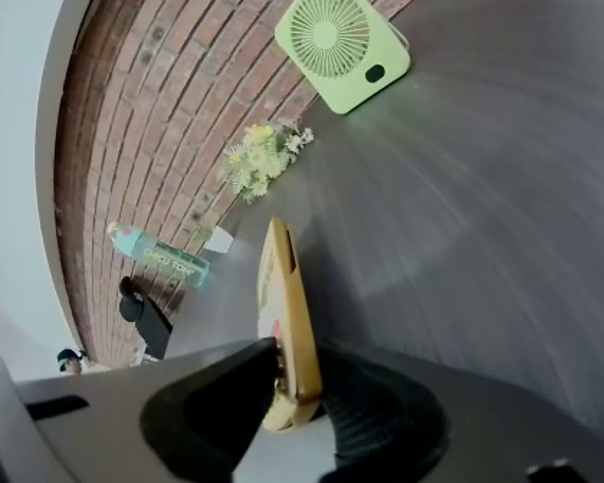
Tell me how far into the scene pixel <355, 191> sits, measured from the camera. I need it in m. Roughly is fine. Approximately 0.19 metres.
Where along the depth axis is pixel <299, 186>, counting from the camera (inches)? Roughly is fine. Approximately 12 inches.
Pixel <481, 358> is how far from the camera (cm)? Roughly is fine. Approximately 7 centimetres.
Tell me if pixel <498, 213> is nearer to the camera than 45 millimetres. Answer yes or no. No.
